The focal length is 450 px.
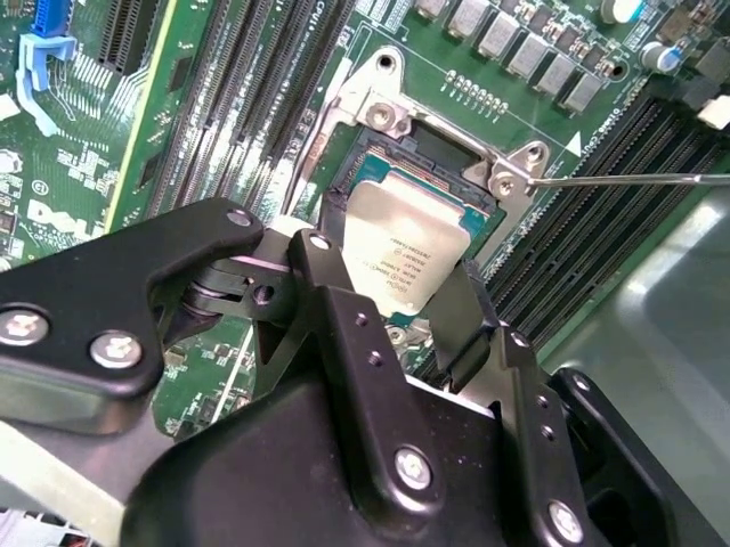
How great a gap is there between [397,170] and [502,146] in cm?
3.5

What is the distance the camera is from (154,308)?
0.083 m

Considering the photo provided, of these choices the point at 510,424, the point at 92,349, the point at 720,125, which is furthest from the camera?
the point at 720,125

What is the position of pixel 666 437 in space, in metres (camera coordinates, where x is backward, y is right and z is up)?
(-0.139, 0.094, -0.052)

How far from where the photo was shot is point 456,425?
0.087 metres

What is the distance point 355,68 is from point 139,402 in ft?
0.354

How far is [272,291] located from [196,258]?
0.025 metres

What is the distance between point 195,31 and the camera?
4.50 inches

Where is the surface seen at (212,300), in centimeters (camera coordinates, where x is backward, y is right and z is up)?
(-10.6, -3.5, -0.7)

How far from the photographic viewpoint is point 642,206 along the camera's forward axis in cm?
15.5

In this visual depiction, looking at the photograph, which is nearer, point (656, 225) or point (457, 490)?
point (457, 490)

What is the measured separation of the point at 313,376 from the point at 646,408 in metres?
0.127

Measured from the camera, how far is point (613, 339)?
6.71 inches

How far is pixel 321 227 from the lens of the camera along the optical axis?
12.9cm

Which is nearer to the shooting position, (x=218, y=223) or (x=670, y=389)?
(x=218, y=223)

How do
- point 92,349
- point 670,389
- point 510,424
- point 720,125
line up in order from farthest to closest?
1. point 670,389
2. point 720,125
3. point 510,424
4. point 92,349

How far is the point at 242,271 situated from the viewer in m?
0.105

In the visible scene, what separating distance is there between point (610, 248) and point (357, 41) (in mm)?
114

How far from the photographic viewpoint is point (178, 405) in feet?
0.665

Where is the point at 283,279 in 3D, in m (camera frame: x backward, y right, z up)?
(-0.109, -0.019, -0.002)

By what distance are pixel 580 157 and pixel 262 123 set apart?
0.337 feet

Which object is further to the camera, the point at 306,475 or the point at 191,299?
the point at 191,299

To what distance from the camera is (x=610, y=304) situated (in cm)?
17.6
